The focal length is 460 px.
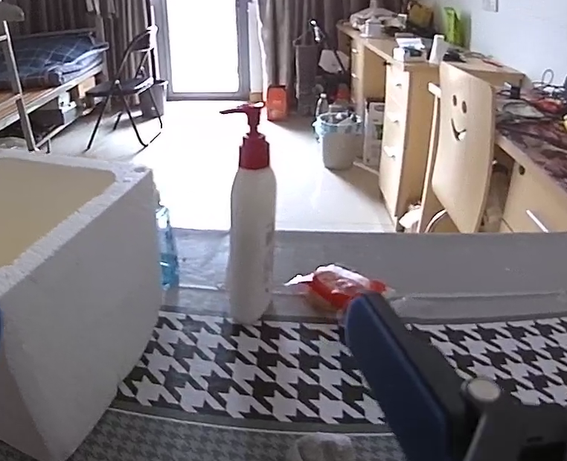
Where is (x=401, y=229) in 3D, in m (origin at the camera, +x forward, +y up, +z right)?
(2.006, -0.004, 0.532)

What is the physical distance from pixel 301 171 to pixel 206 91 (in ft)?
5.654

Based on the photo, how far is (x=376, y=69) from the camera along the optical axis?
2.509 m

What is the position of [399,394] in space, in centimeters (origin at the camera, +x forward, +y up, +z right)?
(9.2, -3.5, 2.6)

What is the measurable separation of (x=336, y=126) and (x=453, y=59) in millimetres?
867

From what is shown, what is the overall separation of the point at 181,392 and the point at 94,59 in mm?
3459

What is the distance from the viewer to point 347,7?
3.409 m

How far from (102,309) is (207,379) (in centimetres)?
11.8

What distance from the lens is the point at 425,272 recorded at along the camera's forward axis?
0.503 metres

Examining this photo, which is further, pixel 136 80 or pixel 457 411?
pixel 136 80

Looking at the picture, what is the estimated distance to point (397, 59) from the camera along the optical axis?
1.773m

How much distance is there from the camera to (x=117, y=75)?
346.6 centimetres

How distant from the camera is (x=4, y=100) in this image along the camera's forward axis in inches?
79.54

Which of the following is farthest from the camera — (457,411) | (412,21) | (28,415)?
(412,21)

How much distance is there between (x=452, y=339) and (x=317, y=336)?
131mm

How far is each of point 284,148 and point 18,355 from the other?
2.807 metres

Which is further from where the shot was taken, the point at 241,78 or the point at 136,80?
the point at 241,78

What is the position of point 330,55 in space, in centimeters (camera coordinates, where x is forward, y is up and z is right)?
(304.3, 120.2, 36.5)

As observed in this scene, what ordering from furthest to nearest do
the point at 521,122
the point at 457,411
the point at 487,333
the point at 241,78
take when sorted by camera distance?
the point at 241,78 > the point at 521,122 > the point at 487,333 > the point at 457,411

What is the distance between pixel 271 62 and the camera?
3568mm

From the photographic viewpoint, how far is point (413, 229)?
71.37 inches

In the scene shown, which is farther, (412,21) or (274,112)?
(274,112)

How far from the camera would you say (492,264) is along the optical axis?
0.516 m
